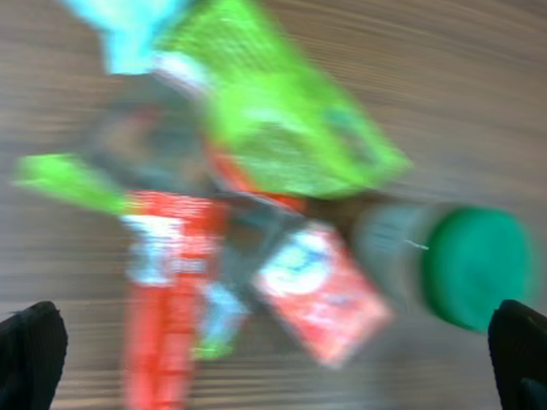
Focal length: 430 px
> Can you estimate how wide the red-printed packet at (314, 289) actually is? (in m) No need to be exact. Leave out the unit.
0.05
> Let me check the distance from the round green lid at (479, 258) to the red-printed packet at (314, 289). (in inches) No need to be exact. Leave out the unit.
4
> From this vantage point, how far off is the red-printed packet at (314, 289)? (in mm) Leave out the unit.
244
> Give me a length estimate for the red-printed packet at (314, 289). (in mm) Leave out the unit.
79
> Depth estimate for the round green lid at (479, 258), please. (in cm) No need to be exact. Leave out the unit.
22
